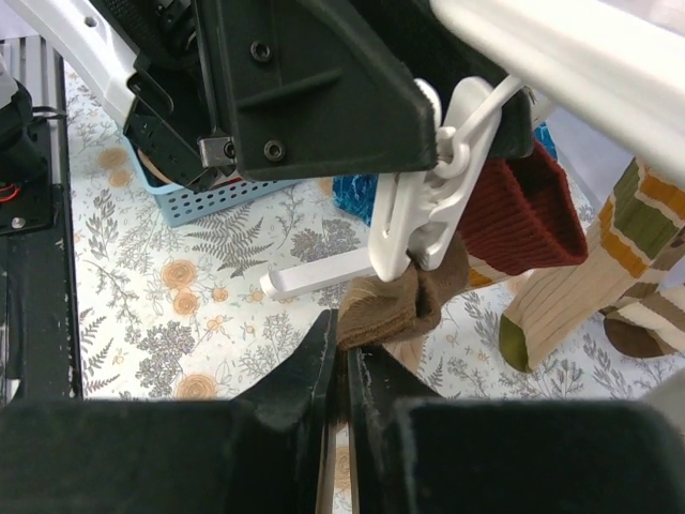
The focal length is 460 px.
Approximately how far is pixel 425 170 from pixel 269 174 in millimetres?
63

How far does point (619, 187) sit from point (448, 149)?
0.962 ft

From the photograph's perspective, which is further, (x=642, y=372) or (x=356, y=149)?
(x=642, y=372)

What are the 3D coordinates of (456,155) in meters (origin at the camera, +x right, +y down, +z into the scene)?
(0.026, -0.023, 0.107)

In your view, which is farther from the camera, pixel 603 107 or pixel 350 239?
pixel 350 239

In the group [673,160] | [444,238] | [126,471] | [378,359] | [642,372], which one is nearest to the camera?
[126,471]

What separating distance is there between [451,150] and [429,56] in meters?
0.028

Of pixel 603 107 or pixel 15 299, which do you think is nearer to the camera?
pixel 603 107

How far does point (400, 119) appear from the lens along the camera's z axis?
0.328 feet

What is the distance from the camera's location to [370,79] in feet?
0.351

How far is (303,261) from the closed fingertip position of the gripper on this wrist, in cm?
43.5

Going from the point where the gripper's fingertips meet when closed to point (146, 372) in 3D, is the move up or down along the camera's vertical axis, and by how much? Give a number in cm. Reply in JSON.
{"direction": "down", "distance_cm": 10.2}

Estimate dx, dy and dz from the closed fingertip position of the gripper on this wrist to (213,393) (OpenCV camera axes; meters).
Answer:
(-0.136, 0.123, 0.335)

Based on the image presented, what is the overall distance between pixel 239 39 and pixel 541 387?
510 mm

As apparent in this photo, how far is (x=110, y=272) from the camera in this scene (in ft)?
1.794

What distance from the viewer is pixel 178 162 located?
11.17 inches

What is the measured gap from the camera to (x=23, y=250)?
1.800 feet

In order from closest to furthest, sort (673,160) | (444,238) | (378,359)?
(673,160) < (378,359) < (444,238)

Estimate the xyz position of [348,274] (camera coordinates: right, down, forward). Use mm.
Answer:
(7, 21, 558)

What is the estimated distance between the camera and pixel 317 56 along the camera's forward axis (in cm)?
12.4

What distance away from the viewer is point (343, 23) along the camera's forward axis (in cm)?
11.1

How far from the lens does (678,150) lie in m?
0.065

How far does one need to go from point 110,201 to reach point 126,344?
0.667ft

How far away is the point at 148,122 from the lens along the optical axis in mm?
272

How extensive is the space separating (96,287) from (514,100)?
54.4 centimetres

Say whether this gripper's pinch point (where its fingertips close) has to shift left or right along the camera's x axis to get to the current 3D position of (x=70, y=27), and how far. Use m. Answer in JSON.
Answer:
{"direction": "left", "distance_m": 0.156}

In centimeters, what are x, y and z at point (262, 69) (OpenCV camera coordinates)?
(-2.4, -5.7, 14.2)
